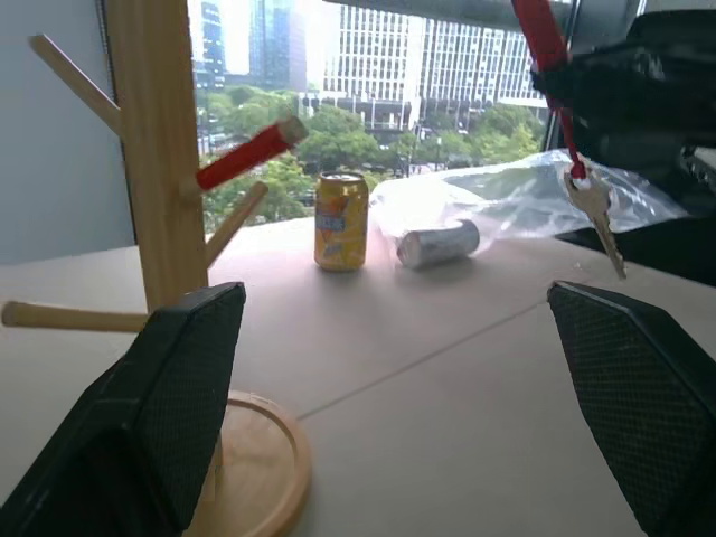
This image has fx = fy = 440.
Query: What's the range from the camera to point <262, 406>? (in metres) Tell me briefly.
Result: 0.290m or so.
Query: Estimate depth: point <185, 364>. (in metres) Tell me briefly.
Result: I'd say 0.069m.
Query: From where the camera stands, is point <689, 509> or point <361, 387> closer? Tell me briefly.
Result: Closer: point <689, 509>
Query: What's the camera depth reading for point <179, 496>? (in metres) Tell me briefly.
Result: I'd estimate 0.067m.
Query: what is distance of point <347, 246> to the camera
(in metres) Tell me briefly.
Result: Depth: 0.536m.
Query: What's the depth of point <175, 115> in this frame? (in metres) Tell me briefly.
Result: It's roughly 0.158m from the lens.
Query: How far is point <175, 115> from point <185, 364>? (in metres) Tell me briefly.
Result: roughly 0.121m
